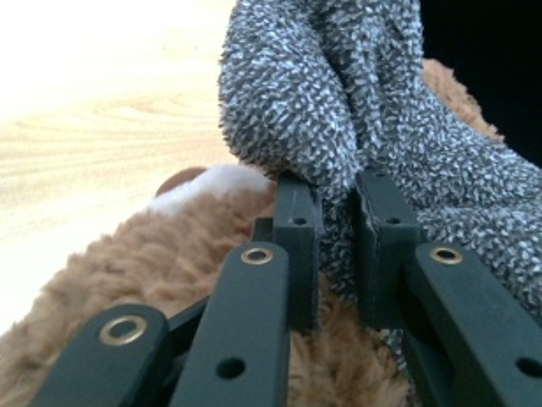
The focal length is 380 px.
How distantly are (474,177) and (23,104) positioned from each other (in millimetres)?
224

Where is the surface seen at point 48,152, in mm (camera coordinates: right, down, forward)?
(-114, -26, 207)

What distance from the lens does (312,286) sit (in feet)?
0.283

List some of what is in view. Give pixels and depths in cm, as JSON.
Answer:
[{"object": "fabric", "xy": [391, 152], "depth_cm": 11.2}]

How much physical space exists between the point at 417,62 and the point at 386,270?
0.066 m

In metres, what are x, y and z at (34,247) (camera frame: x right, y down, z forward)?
(-0.104, 0.020, 0.179)

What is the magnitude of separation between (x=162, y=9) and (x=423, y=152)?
11.40 inches

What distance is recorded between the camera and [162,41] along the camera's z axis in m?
0.302

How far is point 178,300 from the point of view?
10.3cm

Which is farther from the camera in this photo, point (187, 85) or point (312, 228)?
point (187, 85)

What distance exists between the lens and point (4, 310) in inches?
6.34

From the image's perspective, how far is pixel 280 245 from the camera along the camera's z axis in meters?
0.084

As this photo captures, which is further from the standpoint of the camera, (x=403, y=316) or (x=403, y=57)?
(x=403, y=57)

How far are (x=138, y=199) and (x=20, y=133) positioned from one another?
6.5 cm

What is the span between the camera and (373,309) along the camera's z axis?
0.086 meters

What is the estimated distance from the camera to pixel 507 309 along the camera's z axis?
58 mm

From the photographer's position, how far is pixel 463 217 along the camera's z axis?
100 millimetres

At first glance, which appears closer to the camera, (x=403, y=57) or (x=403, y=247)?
(x=403, y=247)
